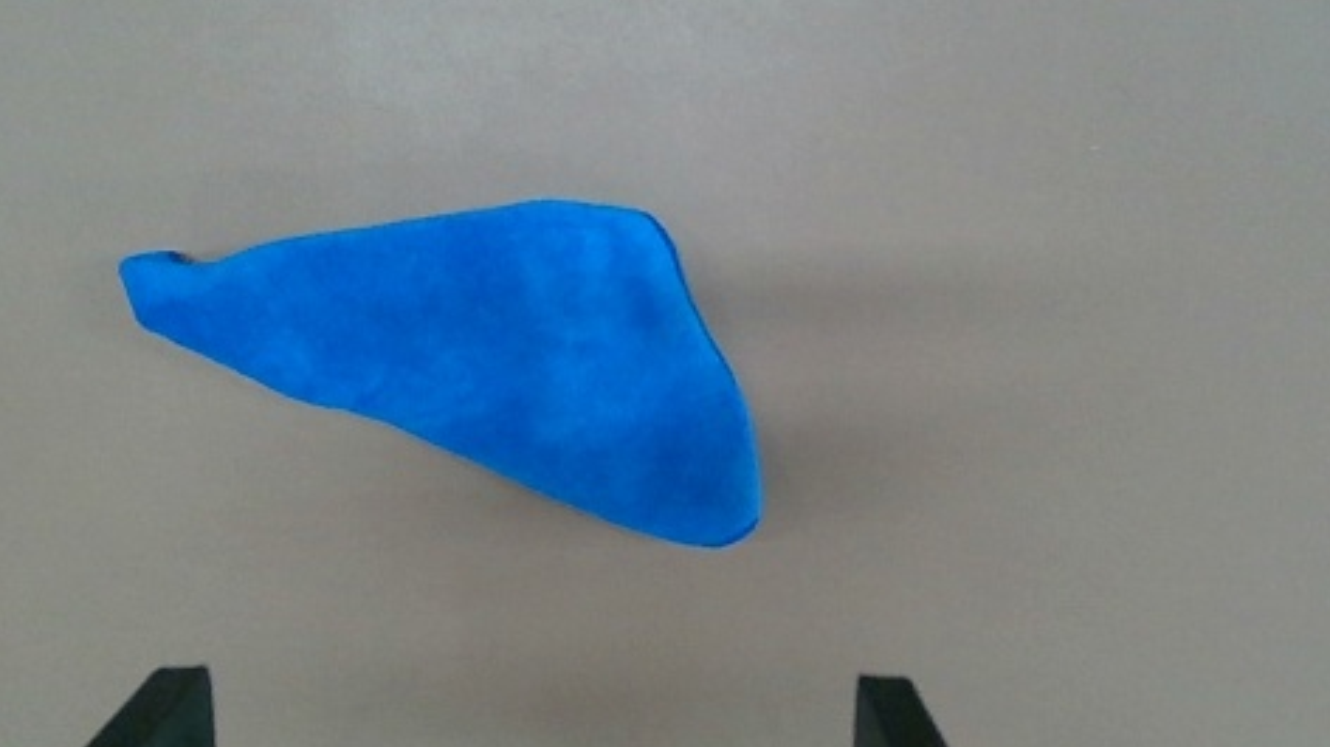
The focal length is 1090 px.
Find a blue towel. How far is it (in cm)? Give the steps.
Position in the image: (531, 336)
Edges: (422, 436), (511, 207)
Span in the image = sqrt((511 - 422)^2 + (436 - 207)^2) = 246 px
Physical span ≈ 12.0 cm
Distance = focal length * physical span / span in the image = 1090 * 12.0 / 246 = 53.2 cm
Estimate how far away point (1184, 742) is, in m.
0.578
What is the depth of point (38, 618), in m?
0.567
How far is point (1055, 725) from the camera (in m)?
0.576
